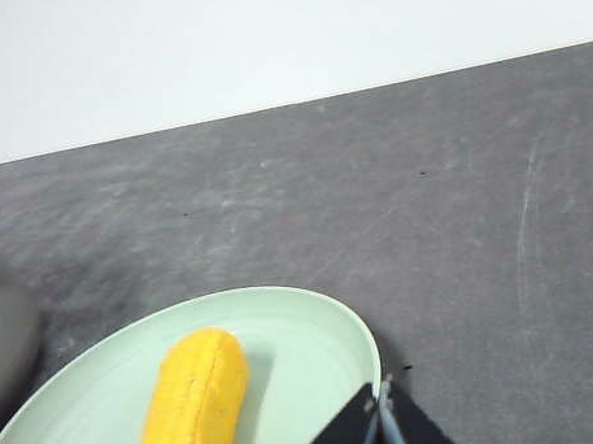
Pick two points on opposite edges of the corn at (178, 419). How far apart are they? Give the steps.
Real size ≈ 4.0 cm
Edges: (147, 413), (233, 430)
Apparent size = √((233 − 147)² + (430 − 413)²) = 88 px
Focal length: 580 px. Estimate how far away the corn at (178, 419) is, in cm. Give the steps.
Depth = focal length × real size / apparent size = 580 × 4.0 / 88 = 26.4 cm
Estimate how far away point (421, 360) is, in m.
0.316
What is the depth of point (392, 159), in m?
0.550
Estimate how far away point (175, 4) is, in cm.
71.7
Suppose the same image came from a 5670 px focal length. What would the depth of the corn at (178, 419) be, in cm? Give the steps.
Depth = focal length × real size / apparent size = 5670 × 4.0 / 88 = 257.7 cm
